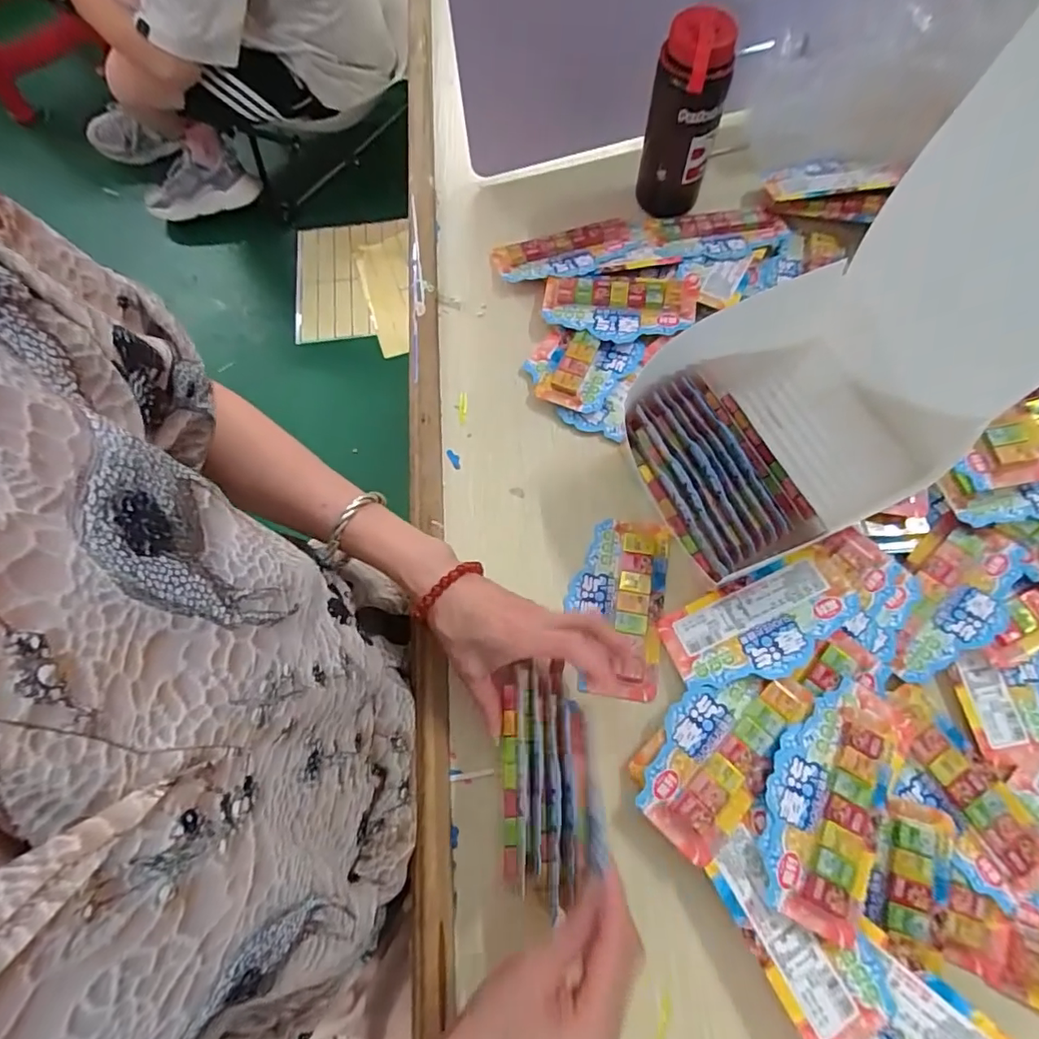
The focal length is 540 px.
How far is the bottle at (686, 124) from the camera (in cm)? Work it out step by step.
Endpoints: (711, 4), (658, 217)
True size ≈ 20.3 cm
Size in the image = √((711 − 658)² + (217 − 4)²) = 219 px
Depth = focal length × true size ÷ size in the image = 540 × 20.3 ÷ 219 = 50.1 cm
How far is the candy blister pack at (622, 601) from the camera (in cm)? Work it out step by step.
Endpoints: (648, 524), (630, 701)
True size ≈ 14.7 cm
Size in the image = √((648 − 630)² + (701 − 524)²) = 178 px
Depth = focal length × true size ÷ size in the image = 540 × 14.7 ÷ 178 = 44.6 cm
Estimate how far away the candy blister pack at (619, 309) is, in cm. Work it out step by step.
Endpoints: (541, 309), (696, 309)
True size ≈ 15.0 cm
Size in the image = 696 − 541 = 155 px
Depth = focal length × true size ÷ size in the image = 540 × 15.0 ÷ 155 = 52.3 cm
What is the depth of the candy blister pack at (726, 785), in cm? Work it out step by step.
Endpoints: (795, 680), (689, 862)
True size ≈ 15.2 cm
Size in the image = √((795 − 689)² + (862 − 680)²) = 211 px
Depth = focal length × true size ÷ size in the image = 540 × 15.2 ÷ 211 = 38.9 cm
